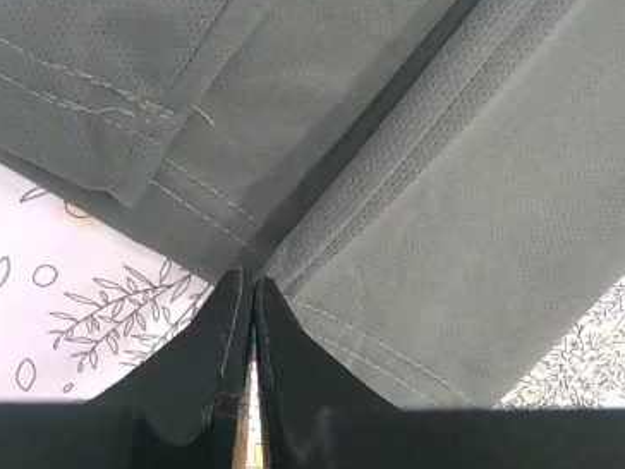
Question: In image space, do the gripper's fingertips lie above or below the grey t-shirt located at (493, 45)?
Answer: below

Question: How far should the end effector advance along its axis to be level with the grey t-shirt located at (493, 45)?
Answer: 4.4 centimeters

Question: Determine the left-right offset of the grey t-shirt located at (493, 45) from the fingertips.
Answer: 5.5 centimeters to the right

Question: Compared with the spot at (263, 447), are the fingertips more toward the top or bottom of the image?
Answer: top

